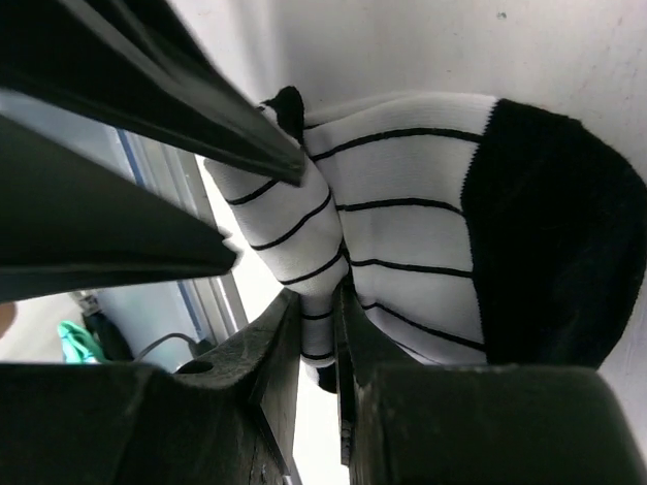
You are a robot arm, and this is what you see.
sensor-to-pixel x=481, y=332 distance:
11 cm
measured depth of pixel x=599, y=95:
7 cm
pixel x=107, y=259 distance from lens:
8 cm
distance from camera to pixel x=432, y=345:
12 cm
